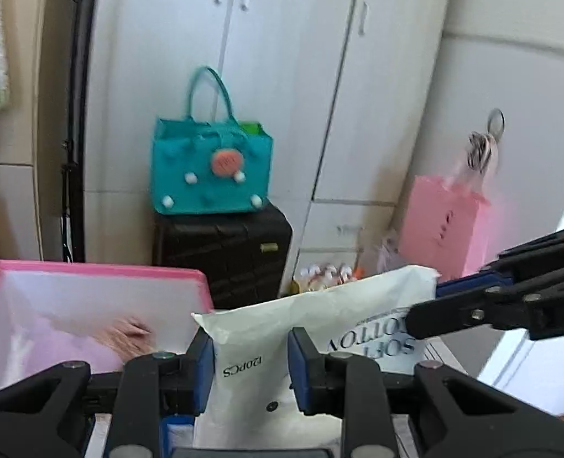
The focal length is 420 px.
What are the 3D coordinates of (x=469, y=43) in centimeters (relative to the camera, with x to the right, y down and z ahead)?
(57.3, -55.9, 106.6)

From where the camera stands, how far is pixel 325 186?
1267mm

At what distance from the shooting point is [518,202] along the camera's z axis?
0.893 meters

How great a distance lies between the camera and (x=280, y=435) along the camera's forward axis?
0.156 m

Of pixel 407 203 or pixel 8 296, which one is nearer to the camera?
pixel 8 296

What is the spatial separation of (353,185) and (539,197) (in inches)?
23.87

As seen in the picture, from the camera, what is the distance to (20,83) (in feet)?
2.963

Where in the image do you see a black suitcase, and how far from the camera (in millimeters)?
(225, 254), 993 millimeters

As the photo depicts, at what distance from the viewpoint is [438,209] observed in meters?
1.090

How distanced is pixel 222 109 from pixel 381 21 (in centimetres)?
52.9

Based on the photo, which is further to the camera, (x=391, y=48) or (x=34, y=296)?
(x=391, y=48)

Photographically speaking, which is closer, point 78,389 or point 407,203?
point 78,389

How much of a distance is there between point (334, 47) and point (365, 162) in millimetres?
375

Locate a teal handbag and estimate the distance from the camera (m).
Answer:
(210, 172), 0.933 m

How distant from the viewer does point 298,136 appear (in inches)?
45.50

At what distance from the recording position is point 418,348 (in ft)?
0.649

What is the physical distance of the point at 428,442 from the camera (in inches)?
2.83

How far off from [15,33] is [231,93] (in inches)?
24.42

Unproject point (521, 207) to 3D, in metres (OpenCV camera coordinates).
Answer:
(0.584, -0.056, 0.882)

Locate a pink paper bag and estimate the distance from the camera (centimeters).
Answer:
[446, 225], 105.6 centimeters
